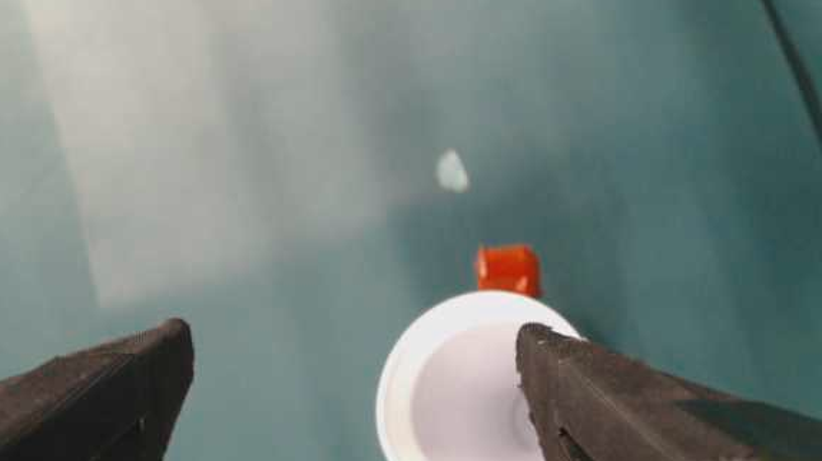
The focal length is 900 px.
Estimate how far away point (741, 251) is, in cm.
38.3
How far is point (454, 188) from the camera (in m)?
0.410
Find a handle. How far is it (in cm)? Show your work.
Location: (510, 269)
Edge pixels: (476, 270), (540, 270)
Apparent size = 540 − 476 = 64 px
Physical size ≈ 2.4 cm
Distance from the camera = focal length × physical size / apparent size = 900 × 2.4 / 64 = 33.8 cm
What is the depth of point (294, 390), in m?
0.419
